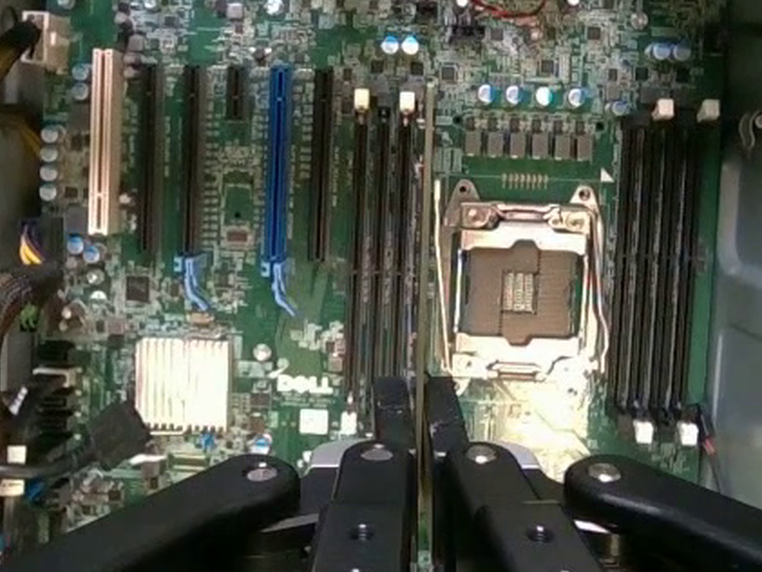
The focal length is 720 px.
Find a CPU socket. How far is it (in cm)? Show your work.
Position in the image: (516, 259)
Edges: (518, 203), (518, 377)
Size in pixels = 377 - 203 = 174 px
Physical size ≈ 8.2 cm
Depth = focal length × physical size / size in pixels = 720 × 8.2 / 174 = 33.9 cm
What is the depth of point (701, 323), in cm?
33.3
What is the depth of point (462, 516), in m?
0.10
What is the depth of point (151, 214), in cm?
33.2
